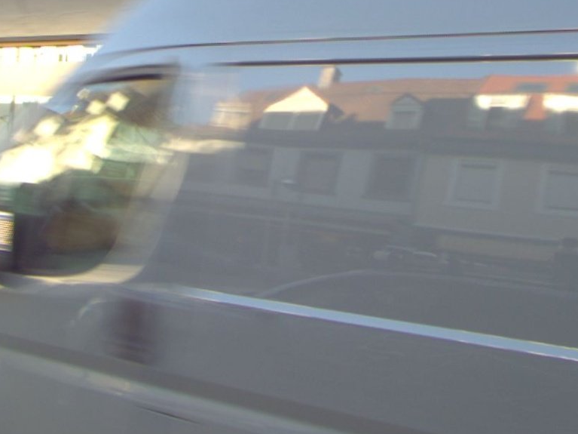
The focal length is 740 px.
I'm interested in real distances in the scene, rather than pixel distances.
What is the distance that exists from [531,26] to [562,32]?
73 mm

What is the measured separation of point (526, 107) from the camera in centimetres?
192

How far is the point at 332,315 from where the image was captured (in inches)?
79.9

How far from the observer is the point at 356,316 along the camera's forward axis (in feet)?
6.62

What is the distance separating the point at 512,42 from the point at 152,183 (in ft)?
3.60

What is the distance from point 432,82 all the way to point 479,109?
145mm

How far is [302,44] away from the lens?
2.19 m

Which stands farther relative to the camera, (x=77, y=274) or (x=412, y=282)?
(x=77, y=274)

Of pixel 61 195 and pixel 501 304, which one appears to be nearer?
pixel 501 304

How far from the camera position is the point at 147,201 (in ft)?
7.79

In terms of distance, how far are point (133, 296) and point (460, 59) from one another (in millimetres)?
1130

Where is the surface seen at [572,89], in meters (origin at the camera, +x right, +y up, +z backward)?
(0.67, 0.29, -1.87)

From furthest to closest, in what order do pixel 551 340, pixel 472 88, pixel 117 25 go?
pixel 117 25
pixel 472 88
pixel 551 340

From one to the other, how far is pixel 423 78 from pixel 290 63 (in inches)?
15.7

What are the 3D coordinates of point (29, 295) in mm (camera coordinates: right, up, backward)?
(-901, -262, -2502)

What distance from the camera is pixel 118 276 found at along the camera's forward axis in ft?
7.68

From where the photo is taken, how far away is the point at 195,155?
2223 mm

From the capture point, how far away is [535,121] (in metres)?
1.90

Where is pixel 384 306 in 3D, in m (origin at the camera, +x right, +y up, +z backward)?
(0.25, -0.23, -1.98)

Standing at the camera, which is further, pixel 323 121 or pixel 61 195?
pixel 61 195

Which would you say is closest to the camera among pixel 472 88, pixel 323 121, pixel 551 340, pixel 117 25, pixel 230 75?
pixel 551 340

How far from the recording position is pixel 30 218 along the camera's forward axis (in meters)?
2.63

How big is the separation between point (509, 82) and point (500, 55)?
70 millimetres
